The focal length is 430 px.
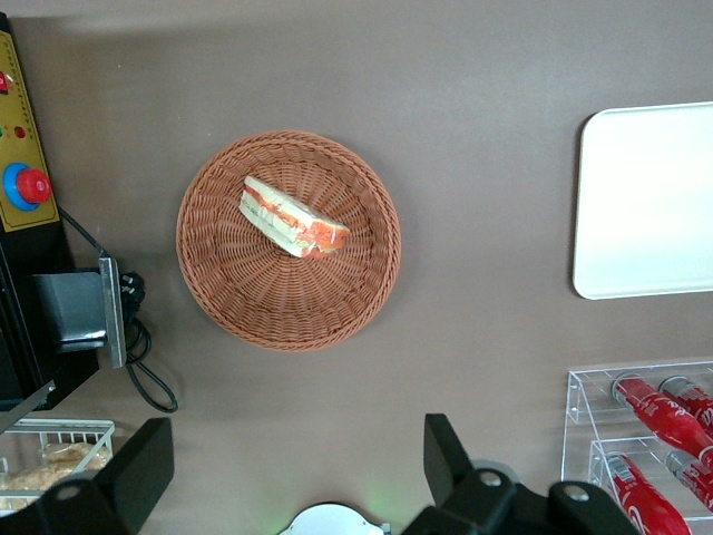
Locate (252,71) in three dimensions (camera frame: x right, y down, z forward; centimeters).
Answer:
(-14.0, -26.3, 56.1)

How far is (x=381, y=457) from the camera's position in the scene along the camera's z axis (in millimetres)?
707

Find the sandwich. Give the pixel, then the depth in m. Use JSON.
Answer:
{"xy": [292, 220], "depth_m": 0.513}

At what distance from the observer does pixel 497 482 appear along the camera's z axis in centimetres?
10.3

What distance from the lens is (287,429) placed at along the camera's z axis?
69.3cm

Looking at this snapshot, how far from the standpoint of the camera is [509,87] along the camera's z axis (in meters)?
0.567

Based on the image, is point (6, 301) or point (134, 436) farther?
point (6, 301)

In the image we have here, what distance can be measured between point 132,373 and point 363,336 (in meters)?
0.361

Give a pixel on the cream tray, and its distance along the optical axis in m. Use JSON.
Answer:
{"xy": [645, 201], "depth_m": 0.602}

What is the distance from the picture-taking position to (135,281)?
1.982 ft

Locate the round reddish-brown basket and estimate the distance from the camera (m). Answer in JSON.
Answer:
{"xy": [224, 290], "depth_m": 0.611}

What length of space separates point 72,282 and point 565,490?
0.610 meters

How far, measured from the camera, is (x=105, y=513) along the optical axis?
0.090m

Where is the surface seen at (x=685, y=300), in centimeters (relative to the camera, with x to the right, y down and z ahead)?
(48.7, 4.0, 64.1)

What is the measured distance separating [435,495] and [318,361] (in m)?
0.540

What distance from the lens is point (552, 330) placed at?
2.140 feet

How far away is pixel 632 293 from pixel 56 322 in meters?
0.801

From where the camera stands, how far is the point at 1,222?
1.605ft

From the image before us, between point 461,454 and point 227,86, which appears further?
point 227,86

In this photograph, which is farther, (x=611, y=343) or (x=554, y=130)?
(x=611, y=343)

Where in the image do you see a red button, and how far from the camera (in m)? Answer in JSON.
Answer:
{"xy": [23, 185], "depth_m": 0.519}
